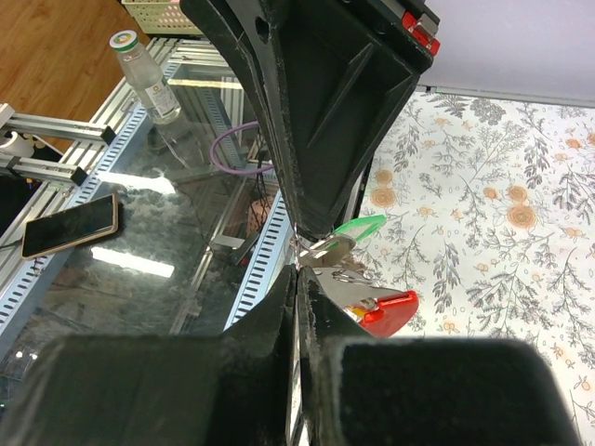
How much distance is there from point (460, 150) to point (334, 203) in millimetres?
536

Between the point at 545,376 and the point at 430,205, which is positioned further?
the point at 430,205

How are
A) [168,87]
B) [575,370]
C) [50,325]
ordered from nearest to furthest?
1. [575,370]
2. [50,325]
3. [168,87]

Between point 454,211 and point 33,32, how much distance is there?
6.720 feet

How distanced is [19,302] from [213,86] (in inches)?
20.94

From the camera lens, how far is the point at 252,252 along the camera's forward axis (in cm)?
55.8

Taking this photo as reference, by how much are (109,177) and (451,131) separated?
24.68 inches

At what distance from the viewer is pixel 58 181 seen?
0.688 m

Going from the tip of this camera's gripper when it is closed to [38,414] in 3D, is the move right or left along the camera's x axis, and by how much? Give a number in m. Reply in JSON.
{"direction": "left", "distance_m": 0.021}

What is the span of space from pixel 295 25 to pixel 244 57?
0.082 feet

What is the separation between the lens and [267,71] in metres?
0.141

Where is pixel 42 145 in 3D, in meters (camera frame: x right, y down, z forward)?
(-0.593, -0.188, 0.825)

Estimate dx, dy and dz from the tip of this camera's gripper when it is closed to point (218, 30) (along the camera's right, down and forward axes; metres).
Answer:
(-0.035, -0.104, 0.007)

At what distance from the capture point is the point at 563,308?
45.8cm

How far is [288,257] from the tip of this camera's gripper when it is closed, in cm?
39.7

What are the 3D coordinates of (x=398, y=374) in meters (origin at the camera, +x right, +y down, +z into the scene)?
(0.009, 0.013, 0.032)

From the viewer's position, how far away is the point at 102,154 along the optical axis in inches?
28.06

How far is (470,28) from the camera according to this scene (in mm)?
629

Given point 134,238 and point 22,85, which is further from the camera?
point 22,85

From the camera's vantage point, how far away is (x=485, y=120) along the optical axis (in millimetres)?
630

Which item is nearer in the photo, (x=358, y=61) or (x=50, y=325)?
(x=358, y=61)

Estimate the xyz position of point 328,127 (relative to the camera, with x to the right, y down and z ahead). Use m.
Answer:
(0.011, -0.040, 0.147)

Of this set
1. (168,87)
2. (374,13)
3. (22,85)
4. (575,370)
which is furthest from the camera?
(22,85)

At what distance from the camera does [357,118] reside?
0.153 meters

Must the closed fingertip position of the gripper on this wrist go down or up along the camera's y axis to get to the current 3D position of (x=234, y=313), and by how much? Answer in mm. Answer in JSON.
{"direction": "down", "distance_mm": 103}

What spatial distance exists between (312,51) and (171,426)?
146 mm

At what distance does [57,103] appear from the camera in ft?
5.695
